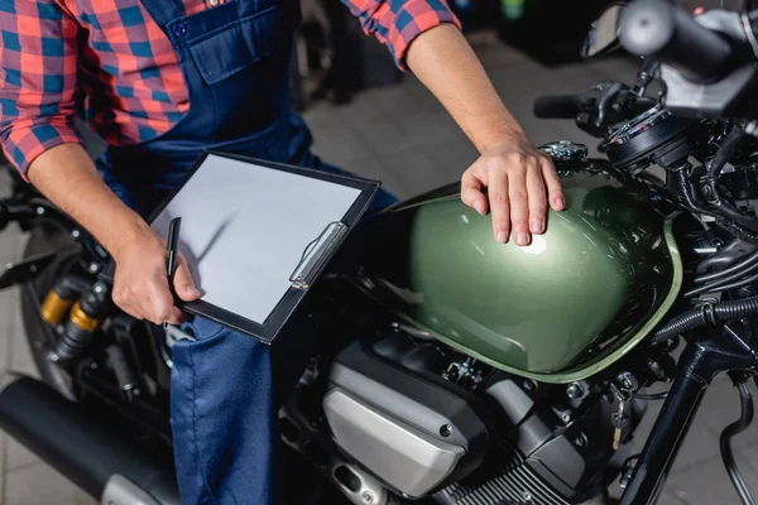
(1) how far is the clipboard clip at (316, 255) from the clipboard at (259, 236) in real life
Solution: approx. 10.4 cm
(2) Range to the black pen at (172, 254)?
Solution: approx. 127.2 cm
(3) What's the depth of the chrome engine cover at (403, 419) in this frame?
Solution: approx. 131.1 cm
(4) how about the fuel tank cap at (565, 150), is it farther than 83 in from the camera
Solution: no
